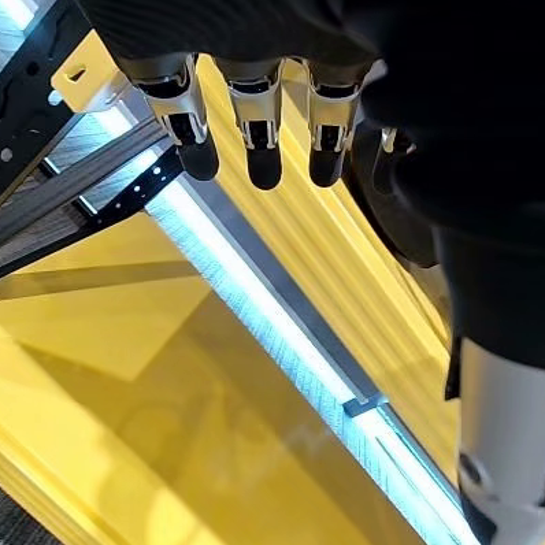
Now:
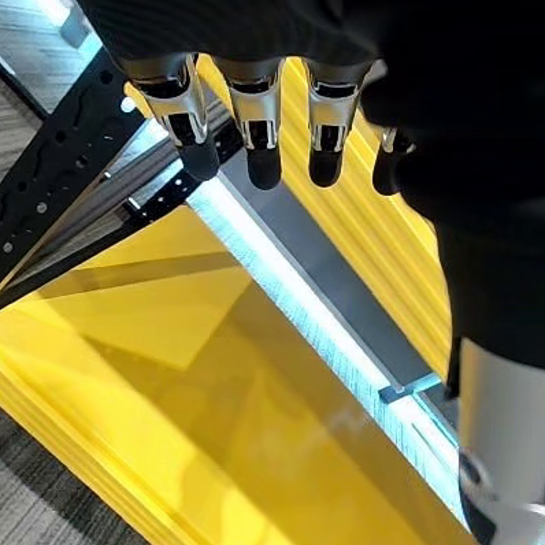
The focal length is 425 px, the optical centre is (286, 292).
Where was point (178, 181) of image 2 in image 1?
[137, 187]
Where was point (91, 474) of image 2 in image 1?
[21, 490]
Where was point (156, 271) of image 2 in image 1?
[108, 278]
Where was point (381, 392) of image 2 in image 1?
[345, 405]
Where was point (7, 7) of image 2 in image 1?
out of view
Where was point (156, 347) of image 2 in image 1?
[102, 356]
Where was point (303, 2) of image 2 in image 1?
on the gripper
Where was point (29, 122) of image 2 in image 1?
out of view
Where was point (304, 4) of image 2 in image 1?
on the gripper
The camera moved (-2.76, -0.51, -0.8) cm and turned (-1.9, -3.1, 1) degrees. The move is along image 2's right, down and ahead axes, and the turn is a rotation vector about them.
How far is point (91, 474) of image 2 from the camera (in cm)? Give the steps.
In image 1: (21, 490)
Lens distortion: small
Without the rotation = (21, 490) rotated by (1.9, 3.1, -1) degrees = (59, 472)
Disparity in x = 59 − 91 = -32 px
Pixels from centre = 59 − 286 = -227 px
Depth = (focal length × move right − pixels from centre × move ahead) / disparity = (425 × (-2.76) − (-227) × (-0.8)) / (-32) = (-1173 − 181.6) / (-32) = -1354.6 / (-32) = 42.3 cm
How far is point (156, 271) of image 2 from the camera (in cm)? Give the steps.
In image 1: (108, 278)
Lens distortion: small
Without the rotation = (108, 278) rotated by (1.9, 3.1, -1) degrees = (134, 267)
Disparity in x = 134 − 156 = -22 px
Pixels from centre = 134 − 286 = -152 px
Depth = (focal length × move right − pixels from centre × move ahead) / disparity = (425 × (-2.76) − (-152) × (-0.8)) / (-22) = (-1173 − 121.6) / (-22) = -1294.6 / (-22) = 58.8 cm
